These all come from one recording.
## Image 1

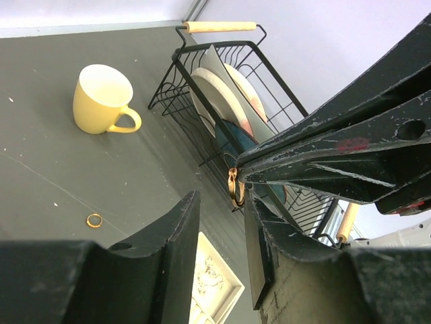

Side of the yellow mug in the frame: left.
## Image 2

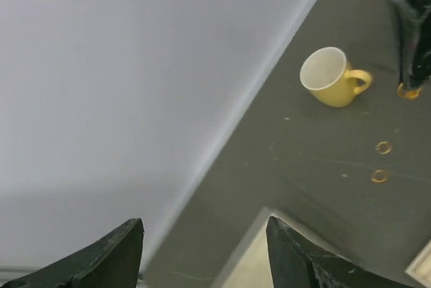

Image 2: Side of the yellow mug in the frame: right.
